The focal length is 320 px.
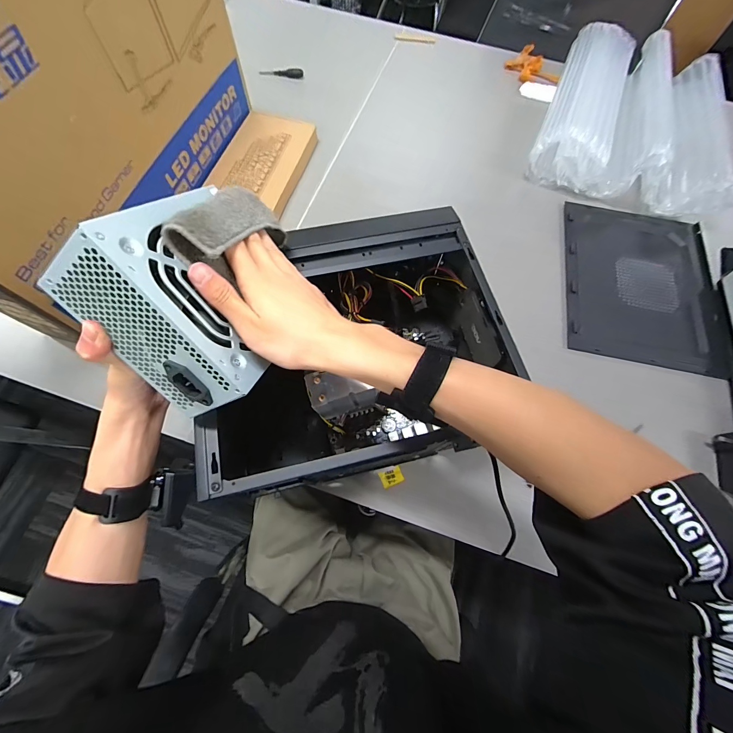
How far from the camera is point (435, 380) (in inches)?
8.81

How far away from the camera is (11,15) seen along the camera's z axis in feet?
1.00

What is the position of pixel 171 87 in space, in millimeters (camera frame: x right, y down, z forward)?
(-298, -426, 497)

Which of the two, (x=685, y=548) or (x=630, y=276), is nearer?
(x=685, y=548)

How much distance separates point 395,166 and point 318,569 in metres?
0.84

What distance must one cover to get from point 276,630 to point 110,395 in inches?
17.91

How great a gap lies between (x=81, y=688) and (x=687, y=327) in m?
0.89

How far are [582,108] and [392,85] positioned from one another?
1.415ft

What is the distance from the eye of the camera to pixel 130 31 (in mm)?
414

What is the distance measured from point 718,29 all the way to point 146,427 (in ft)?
8.45

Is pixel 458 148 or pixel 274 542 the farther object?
pixel 458 148

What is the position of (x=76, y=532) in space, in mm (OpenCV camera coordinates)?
(-281, 161, 315)

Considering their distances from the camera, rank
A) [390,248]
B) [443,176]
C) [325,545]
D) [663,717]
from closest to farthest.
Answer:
1. [663,717]
2. [390,248]
3. [325,545]
4. [443,176]

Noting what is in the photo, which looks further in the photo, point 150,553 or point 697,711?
point 150,553

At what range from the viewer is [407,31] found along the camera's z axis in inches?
34.15

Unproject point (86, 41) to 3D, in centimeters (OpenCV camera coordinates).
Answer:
(-31.9, -36.9, 37.0)

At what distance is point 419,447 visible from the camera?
33.0 centimetres

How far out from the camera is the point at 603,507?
192 mm

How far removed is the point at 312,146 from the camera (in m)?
0.68

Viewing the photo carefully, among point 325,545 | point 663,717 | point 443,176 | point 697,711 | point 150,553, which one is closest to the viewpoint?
point 697,711

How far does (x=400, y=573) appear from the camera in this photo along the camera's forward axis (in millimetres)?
602

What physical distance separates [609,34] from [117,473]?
50.02 inches

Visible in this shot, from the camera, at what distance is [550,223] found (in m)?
0.64
